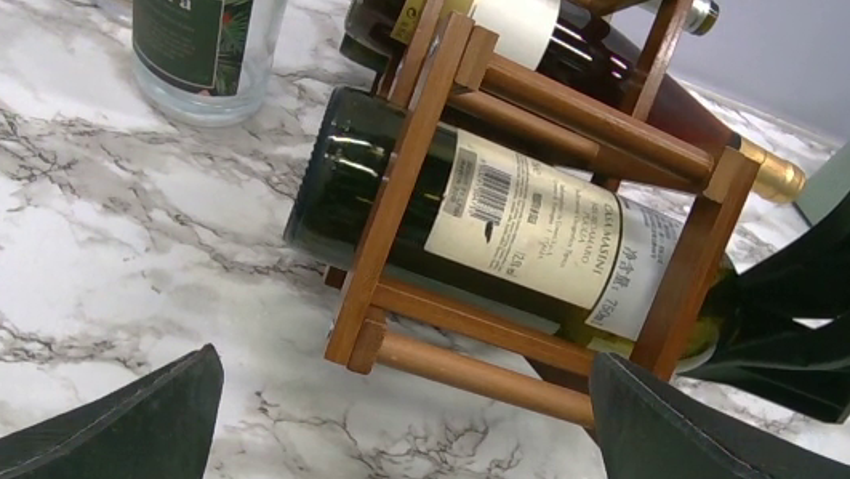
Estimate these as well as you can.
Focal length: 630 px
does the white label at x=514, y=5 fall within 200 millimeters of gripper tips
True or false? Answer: false
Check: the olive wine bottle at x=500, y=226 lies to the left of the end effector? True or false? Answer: false
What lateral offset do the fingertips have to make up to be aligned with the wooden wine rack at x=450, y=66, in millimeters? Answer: About 13 millimeters right, I think.
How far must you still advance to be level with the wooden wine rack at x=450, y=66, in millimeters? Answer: 105 millimeters forward.
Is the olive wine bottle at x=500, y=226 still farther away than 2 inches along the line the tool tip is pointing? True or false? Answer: true
